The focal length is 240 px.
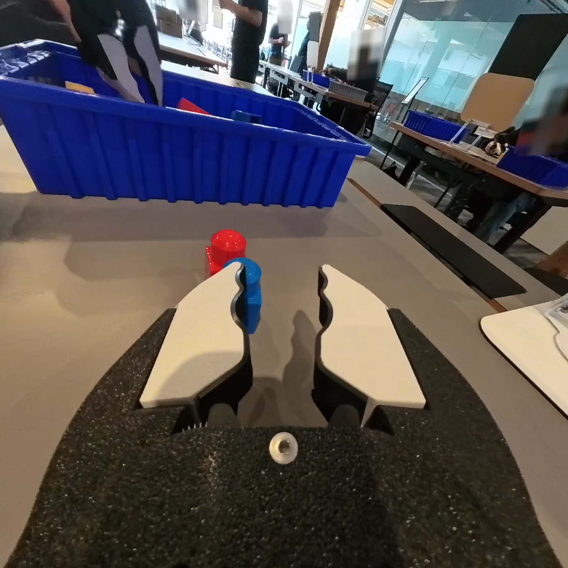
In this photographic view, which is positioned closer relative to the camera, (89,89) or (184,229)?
(184,229)

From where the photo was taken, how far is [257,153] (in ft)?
0.97

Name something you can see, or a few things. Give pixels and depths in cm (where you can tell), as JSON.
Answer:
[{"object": "grey table", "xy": [107, 276], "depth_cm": 19.9}, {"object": "white board", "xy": [528, 344], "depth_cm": 25.9}, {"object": "blue bin", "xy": [172, 153], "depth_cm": 26.6}, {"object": "blue one-stud block", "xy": [250, 295]}, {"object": "red block", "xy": [226, 250], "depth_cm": 17.4}]

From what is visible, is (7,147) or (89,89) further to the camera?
(89,89)

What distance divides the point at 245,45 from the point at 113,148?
8.338ft

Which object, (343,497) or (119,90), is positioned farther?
(119,90)

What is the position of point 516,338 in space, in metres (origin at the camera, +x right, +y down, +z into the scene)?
(0.254, 0.060, 0.260)

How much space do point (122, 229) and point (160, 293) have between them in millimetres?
100

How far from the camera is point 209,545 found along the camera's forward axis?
0.04 metres

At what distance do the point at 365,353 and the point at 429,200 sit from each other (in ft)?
12.76

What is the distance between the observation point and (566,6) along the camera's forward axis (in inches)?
104.11

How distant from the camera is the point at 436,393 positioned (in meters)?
0.06

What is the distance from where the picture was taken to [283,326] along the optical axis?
0.670 ft

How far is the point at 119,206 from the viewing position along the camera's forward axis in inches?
10.69

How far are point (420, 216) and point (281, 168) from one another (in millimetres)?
318

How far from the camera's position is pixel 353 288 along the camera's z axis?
0.10 metres

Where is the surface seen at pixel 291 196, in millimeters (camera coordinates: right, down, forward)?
(12, -134, 363)

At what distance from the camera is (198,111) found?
402mm
